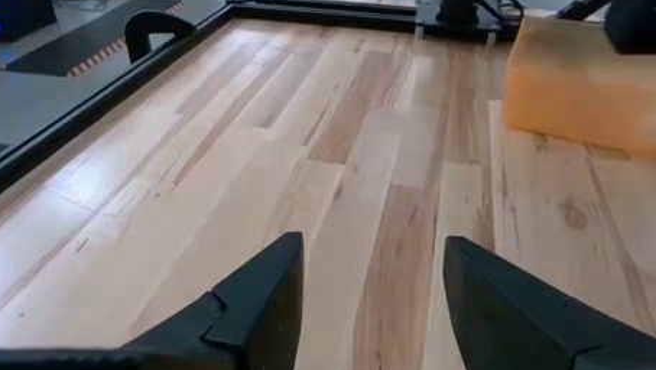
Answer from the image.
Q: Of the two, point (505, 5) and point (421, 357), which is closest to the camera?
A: Point (421, 357).
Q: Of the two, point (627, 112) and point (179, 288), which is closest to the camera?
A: Point (179, 288).
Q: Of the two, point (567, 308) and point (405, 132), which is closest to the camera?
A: Point (567, 308).
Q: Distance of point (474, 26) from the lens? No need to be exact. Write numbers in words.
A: Six hundred eighty-five millimetres.
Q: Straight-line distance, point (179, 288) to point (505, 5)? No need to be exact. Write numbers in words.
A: Six hundred ninety-six millimetres.
